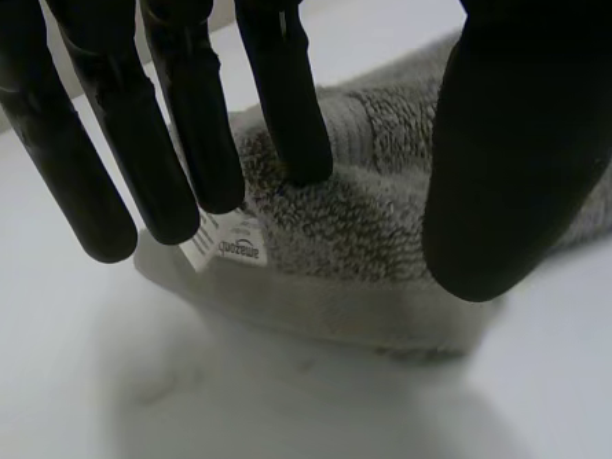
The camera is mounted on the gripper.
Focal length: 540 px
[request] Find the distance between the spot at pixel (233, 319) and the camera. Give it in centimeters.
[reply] 20.4 centimeters
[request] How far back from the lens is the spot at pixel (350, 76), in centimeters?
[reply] 37.6 centimeters
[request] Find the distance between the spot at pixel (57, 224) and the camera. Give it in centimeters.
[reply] 33.6 centimeters
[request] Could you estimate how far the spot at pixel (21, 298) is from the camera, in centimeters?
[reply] 27.1 centimeters
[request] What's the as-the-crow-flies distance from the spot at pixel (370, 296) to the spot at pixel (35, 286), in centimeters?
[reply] 19.4 centimeters
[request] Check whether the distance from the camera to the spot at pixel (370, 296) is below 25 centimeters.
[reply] yes
